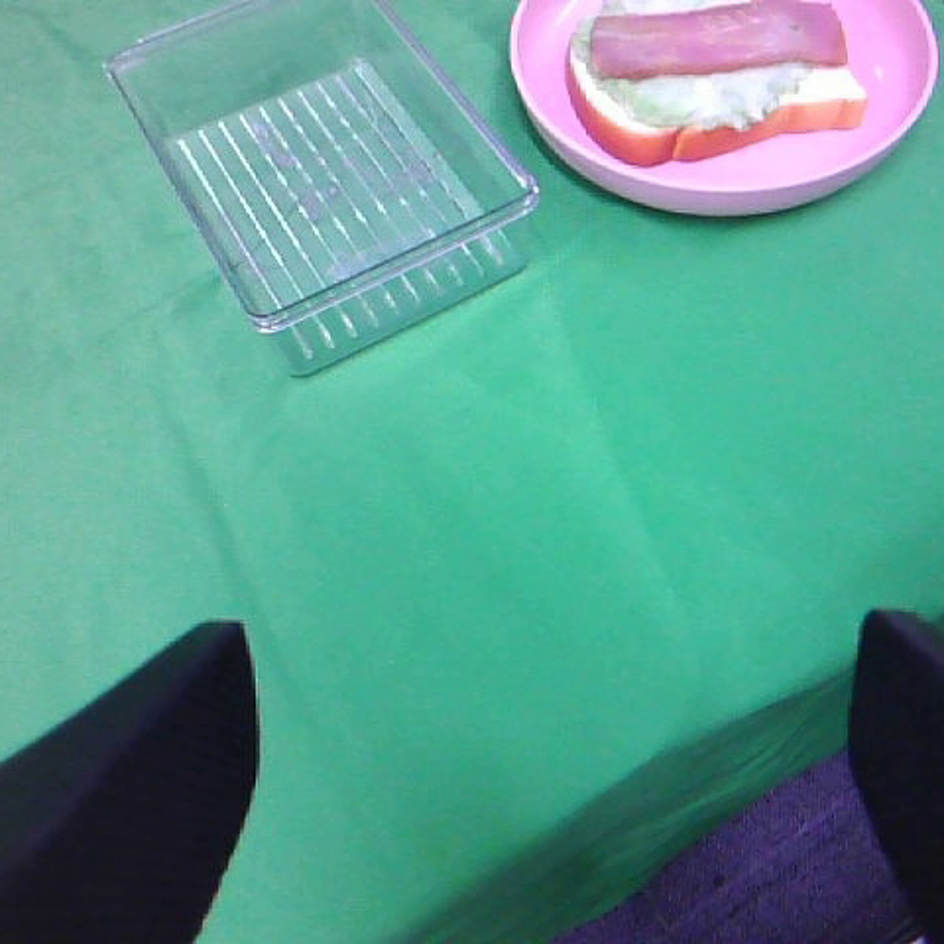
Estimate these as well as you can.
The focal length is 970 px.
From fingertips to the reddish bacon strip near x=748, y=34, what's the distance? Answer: 44.0 cm
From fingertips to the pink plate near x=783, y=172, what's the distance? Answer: 40.6 cm
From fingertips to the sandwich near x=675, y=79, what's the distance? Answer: 41.5 cm
